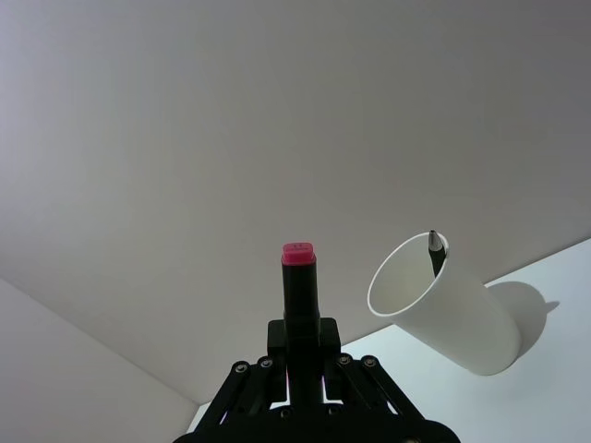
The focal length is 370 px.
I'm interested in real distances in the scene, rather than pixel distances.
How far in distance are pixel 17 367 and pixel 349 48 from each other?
2.476 feet

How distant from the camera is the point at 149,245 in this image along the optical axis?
1.748 feet

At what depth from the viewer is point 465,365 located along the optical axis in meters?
0.313

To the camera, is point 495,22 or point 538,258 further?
point 538,258

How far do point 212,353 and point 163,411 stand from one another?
0.687 feet

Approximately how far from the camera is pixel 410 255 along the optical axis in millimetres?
346

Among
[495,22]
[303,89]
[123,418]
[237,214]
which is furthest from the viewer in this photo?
[123,418]

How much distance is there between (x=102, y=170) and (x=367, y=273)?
35.9cm

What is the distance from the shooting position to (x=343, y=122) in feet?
1.092

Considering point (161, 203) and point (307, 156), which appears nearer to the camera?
point (307, 156)

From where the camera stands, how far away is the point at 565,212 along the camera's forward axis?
31.8 cm

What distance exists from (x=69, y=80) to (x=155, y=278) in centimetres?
30.7

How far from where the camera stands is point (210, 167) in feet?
1.360

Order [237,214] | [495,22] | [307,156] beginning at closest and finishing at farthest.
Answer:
[495,22] → [307,156] → [237,214]

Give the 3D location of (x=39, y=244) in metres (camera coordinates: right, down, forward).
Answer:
(-0.442, 0.039, 0.627)

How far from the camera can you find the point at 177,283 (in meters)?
0.571

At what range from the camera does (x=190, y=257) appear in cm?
52.1

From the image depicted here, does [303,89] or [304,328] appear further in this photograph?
[303,89]

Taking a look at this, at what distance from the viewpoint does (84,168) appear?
474 millimetres

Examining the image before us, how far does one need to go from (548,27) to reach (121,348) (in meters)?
0.898

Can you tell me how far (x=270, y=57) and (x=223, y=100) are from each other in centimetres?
6.7

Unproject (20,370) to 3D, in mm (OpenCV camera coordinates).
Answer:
(-486, 266, 643)

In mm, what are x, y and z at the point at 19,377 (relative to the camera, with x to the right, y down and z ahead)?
(-483, 276, 637)
